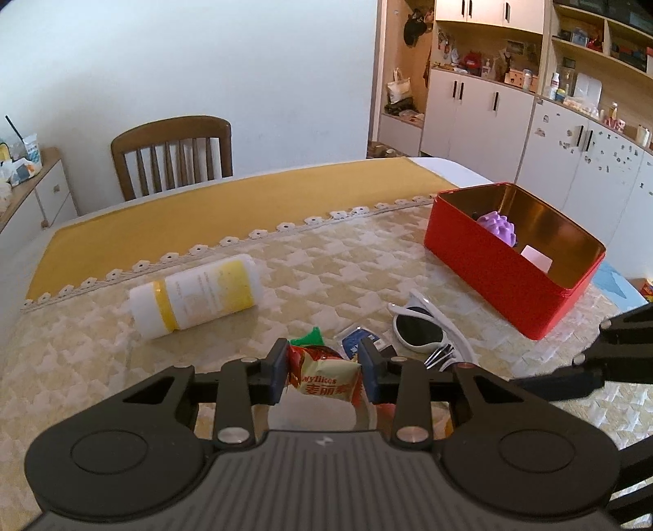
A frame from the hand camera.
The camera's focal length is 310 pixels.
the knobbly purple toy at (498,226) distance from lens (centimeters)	29.5
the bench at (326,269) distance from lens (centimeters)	30.4
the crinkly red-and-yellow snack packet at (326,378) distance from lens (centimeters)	14.0
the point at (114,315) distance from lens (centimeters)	24.0
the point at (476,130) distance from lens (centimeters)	193.3
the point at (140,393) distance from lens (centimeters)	7.4
